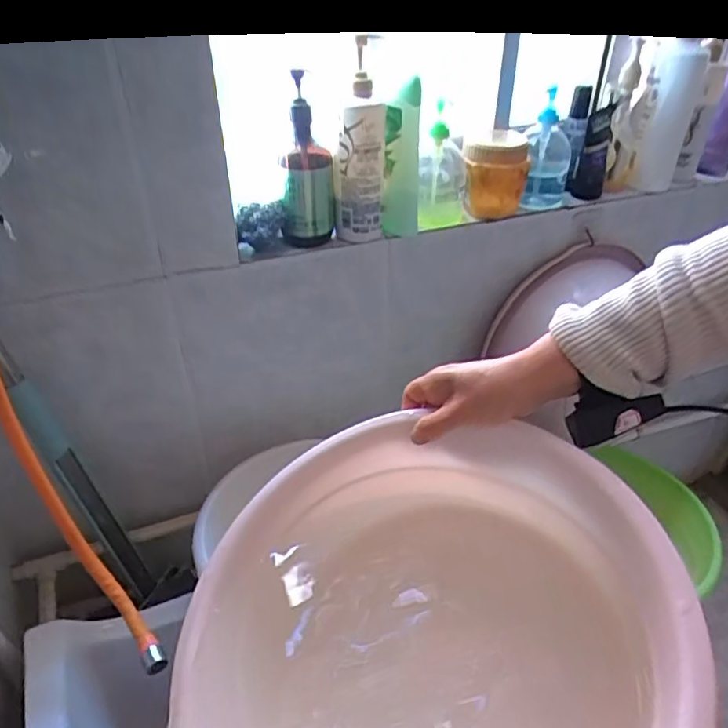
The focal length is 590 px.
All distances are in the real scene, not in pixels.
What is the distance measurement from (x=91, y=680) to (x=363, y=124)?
2.512 ft

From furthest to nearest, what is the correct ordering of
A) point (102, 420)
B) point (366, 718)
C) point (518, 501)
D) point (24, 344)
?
point (102, 420) > point (24, 344) > point (518, 501) > point (366, 718)

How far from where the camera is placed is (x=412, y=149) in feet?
2.57

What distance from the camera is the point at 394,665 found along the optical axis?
0.49m

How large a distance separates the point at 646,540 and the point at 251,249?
567mm

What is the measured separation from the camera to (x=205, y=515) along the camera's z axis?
79.8cm

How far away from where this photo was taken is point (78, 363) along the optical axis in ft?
2.42

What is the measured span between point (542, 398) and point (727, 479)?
140.9 cm

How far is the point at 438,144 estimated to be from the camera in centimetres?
83.6

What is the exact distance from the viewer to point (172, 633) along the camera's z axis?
2.544ft

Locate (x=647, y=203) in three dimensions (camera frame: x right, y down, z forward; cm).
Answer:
(46.8, -26.5, 96.8)

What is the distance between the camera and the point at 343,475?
0.53 metres

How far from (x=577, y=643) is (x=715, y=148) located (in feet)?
2.94

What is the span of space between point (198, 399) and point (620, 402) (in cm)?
57.8

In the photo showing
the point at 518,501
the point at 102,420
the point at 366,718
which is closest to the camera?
the point at 366,718

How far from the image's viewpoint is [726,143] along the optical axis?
1009mm

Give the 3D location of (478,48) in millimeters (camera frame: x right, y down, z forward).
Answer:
(155, -429, 797)

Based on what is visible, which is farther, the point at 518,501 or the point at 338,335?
the point at 338,335

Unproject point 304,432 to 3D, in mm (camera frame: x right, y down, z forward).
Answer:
(-97, 112, 957)

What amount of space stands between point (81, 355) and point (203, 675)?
0.45m

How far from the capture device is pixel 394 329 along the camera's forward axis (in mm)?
911

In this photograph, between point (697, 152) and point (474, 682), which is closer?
point (474, 682)

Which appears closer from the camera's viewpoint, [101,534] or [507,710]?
[507,710]
